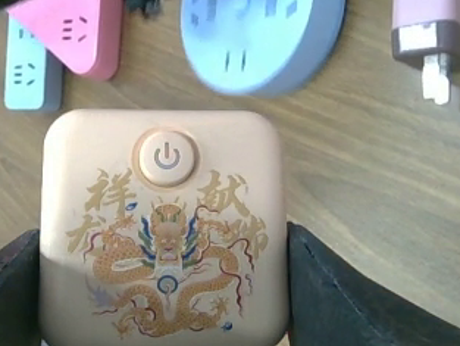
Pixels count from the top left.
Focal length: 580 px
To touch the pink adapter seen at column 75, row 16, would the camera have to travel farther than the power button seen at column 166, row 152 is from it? yes
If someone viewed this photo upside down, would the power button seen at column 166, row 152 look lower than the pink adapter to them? no
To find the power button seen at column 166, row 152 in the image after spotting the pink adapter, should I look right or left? right
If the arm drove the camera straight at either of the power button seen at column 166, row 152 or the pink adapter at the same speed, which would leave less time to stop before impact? the power button
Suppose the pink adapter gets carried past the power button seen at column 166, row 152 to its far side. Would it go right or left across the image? right
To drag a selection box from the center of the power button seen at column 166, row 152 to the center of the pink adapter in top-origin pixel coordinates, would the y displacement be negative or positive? negative
